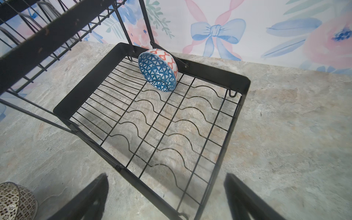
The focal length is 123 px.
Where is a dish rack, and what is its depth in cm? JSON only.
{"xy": [245, 81], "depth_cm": 26.5}
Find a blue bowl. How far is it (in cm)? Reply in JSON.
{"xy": [158, 74], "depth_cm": 36.4}
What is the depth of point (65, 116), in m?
0.341
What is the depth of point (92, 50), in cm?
55.2
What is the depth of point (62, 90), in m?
0.463
